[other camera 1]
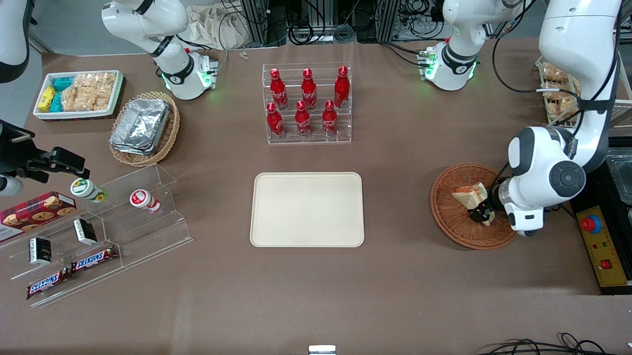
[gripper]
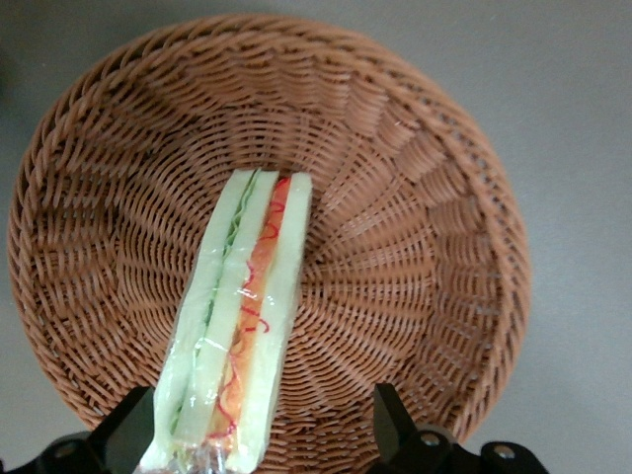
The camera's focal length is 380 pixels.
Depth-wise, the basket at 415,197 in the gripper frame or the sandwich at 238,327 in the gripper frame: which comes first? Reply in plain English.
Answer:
Between the basket at 415,197 in the gripper frame and the sandwich at 238,327 in the gripper frame, the one closer to the camera is the sandwich.
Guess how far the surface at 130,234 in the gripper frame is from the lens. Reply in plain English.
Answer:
Along the camera's viewing axis, the surface at 130,234 in the gripper frame is 256 mm out.
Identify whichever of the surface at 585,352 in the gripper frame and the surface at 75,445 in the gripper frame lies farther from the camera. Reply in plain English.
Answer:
For the surface at 585,352 in the gripper frame versus the surface at 75,445 in the gripper frame, the deeper object is the surface at 585,352 in the gripper frame.
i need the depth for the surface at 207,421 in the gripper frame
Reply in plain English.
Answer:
The z-distance from the camera to the surface at 207,421 in the gripper frame is 157 mm.
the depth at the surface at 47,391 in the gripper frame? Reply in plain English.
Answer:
Measured from the camera, the surface at 47,391 in the gripper frame is 309 mm away.
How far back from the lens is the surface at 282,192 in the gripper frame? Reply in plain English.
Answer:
The picture puts the surface at 282,192 in the gripper frame at a depth of 206 mm.
